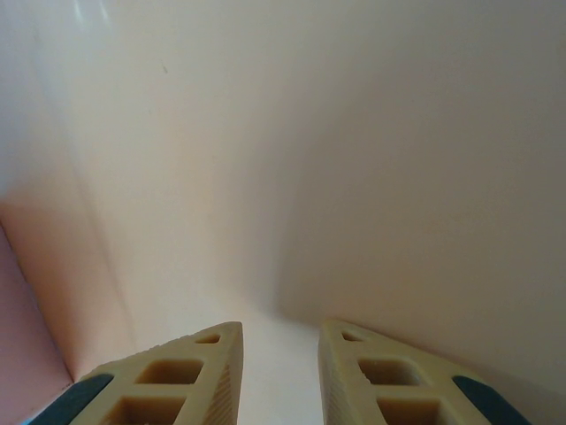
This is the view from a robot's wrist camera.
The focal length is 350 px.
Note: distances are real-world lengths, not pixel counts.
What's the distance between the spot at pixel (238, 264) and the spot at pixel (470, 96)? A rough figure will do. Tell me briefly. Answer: Around 76 mm, point to point.
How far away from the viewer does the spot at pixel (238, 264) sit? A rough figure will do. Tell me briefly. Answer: 108 mm, roughly.
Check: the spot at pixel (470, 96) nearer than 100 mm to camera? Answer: yes
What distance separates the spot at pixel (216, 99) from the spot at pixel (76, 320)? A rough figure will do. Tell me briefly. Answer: About 175 mm.
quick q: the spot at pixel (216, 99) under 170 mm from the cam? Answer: yes
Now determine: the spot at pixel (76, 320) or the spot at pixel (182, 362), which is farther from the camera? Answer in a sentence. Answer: My answer is the spot at pixel (76, 320).
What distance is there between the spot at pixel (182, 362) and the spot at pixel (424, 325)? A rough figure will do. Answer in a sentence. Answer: That's roughly 53 mm.
